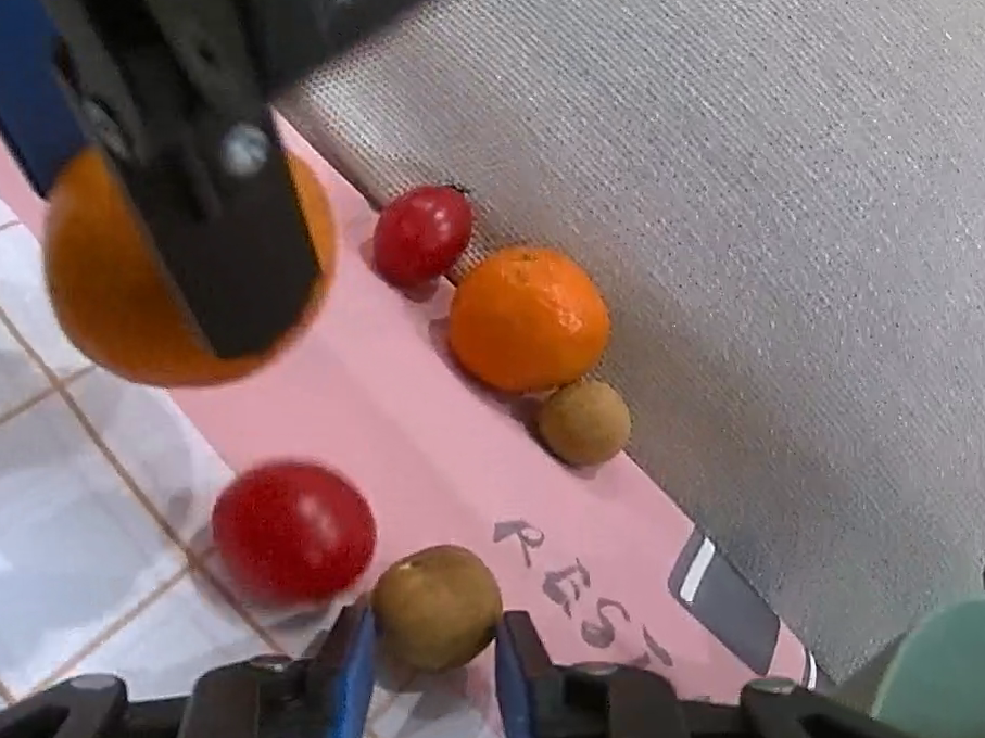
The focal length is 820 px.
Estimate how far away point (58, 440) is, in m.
0.171
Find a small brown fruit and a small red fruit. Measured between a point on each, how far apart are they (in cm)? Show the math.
Small brown fruit: pixel (447, 624), depth: about 14.8 cm
Small red fruit: pixel (424, 232), depth: about 24.7 cm
Offset in the image plane: about 10.0 cm
Depth offset = 24.7 - 14.8 = 9.9 cm
Distance = sqrt(offset in the image plane^2 + depth offset^2) = sqrt(10.0^2 + 9.9^2) = 14.1 cm
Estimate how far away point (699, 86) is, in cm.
22.0
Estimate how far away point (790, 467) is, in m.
0.240
